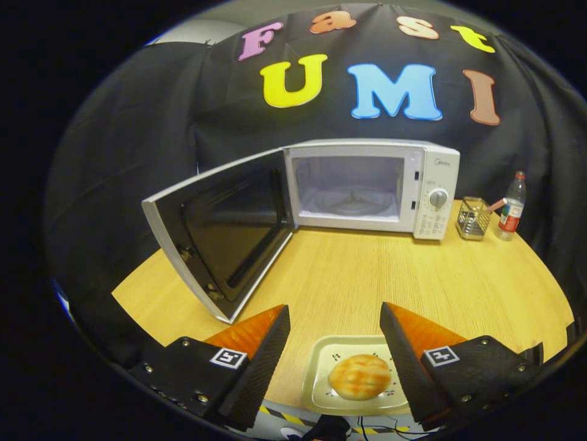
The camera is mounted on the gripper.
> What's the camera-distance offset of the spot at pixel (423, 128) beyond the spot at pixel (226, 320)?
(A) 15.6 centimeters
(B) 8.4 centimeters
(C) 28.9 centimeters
(C)
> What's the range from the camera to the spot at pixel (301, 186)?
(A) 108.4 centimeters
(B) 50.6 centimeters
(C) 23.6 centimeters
(B)
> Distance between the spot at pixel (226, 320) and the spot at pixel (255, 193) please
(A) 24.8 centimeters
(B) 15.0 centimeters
(A)
